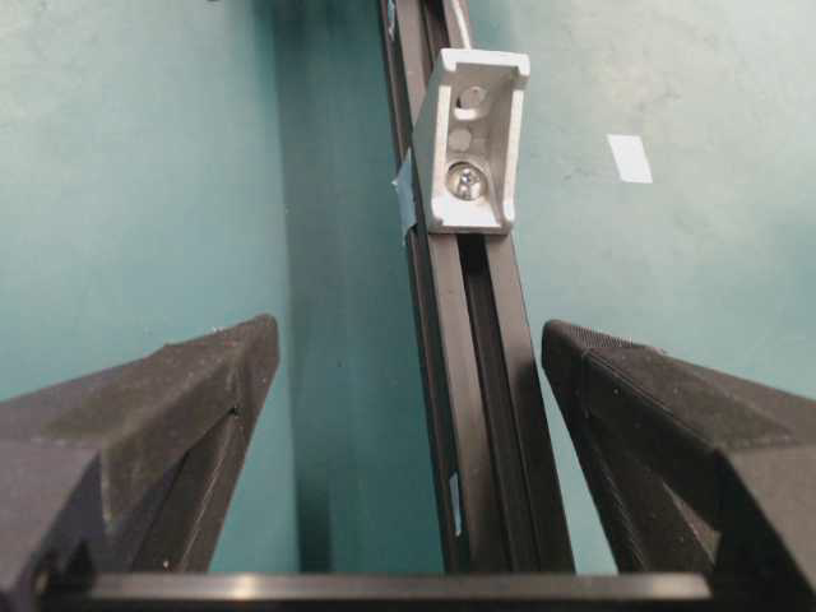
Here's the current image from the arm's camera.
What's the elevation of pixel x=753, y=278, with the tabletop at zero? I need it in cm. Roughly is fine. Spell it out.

Zero centimetres.

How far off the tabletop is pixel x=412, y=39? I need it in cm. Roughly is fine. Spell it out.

Three centimetres.

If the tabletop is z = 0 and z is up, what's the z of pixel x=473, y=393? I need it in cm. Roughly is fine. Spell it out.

Four centimetres.

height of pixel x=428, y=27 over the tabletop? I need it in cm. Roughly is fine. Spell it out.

Three centimetres.

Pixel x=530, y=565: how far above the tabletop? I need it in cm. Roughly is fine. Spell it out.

Four centimetres.

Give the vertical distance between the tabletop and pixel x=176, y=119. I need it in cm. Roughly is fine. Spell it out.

Zero centimetres.

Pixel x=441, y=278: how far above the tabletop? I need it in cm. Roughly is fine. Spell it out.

Four centimetres.

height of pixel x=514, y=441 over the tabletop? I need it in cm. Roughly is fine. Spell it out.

Four centimetres.

